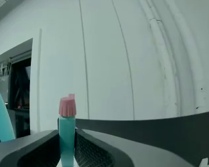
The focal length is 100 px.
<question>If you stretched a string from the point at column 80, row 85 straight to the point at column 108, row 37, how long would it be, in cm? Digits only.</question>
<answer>41.3</answer>
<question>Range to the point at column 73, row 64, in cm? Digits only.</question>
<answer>74.8</answer>
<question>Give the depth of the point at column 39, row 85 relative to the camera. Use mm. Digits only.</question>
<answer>769</answer>
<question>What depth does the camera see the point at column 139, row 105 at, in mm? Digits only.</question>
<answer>665</answer>
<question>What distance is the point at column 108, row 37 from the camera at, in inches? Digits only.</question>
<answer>28.9</answer>
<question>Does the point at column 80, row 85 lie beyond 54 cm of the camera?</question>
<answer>yes</answer>
